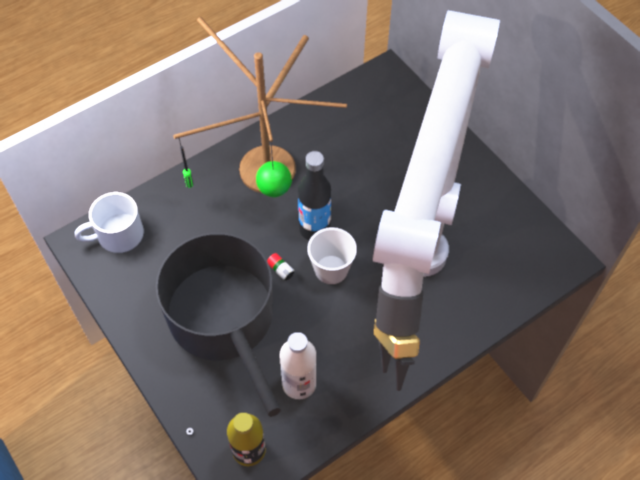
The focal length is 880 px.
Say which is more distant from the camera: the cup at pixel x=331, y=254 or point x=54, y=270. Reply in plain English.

Point x=54, y=270.

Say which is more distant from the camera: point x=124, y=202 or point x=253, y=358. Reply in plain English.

Point x=124, y=202.

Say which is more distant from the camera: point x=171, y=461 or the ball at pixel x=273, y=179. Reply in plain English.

Point x=171, y=461.

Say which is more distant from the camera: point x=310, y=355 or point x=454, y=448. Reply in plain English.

Point x=454, y=448.

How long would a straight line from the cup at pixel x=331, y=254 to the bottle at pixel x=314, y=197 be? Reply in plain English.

My estimate is 15 cm.

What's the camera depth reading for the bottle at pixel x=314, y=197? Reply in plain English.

That's 157 cm.

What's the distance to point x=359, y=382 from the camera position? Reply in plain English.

I'd estimate 156 cm.

